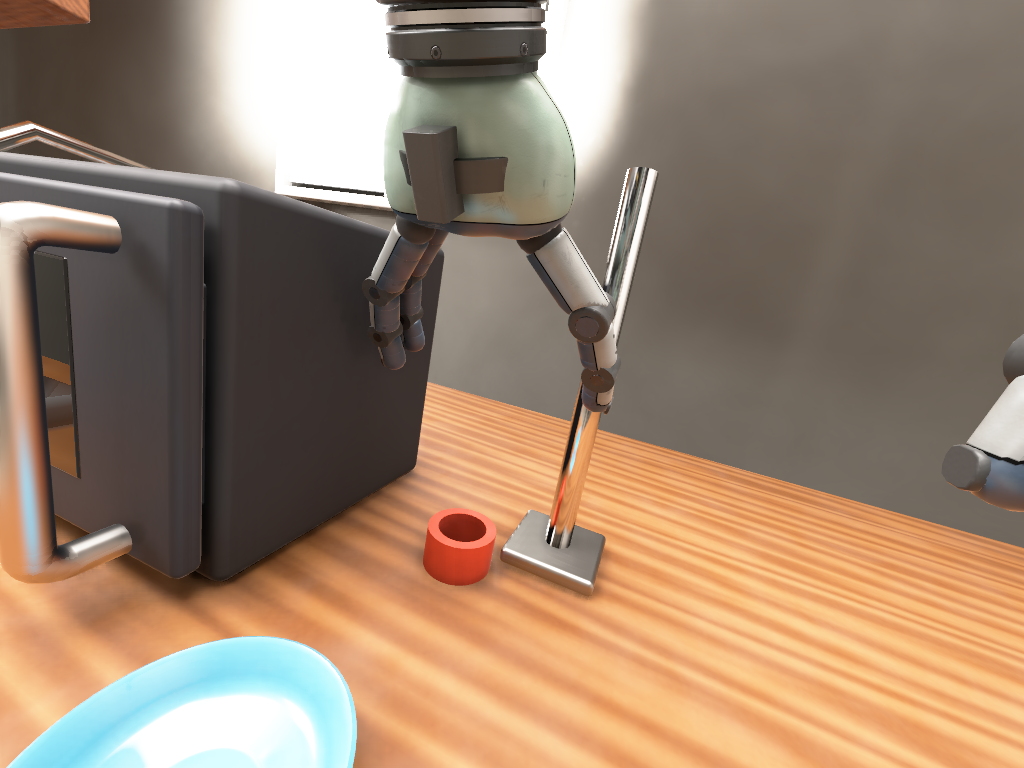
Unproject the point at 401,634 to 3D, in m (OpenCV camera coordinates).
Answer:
(-0.061, 0.138, 0.220)

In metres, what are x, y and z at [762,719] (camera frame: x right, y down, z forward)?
(0.132, 0.176, 0.210)

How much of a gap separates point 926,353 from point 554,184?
47.06 inches

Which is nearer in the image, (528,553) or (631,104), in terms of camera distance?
(528,553)

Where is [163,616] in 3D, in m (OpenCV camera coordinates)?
(-0.179, 0.120, 0.206)

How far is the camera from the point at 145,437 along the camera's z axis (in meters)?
0.20

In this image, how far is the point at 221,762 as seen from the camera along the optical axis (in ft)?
0.48

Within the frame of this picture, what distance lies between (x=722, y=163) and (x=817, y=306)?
0.42 metres

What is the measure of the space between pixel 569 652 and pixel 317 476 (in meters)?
0.20

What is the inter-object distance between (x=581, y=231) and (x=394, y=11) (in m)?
1.08

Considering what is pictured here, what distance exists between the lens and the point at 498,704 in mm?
193

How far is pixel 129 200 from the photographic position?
174 millimetres

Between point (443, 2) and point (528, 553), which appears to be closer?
point (443, 2)

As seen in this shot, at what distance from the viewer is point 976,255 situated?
0.86 metres

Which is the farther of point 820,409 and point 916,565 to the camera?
point 820,409

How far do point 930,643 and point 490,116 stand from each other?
0.45 m

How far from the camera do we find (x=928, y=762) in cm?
20.3

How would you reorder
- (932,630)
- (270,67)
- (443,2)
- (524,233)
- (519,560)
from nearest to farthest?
(443,2)
(524,233)
(519,560)
(932,630)
(270,67)

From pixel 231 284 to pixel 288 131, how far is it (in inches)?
63.65

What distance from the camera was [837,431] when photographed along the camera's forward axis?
0.99 metres

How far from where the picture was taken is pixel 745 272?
1011 millimetres

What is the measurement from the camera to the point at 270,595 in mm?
230

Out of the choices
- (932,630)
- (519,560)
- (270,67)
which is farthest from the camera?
(270,67)
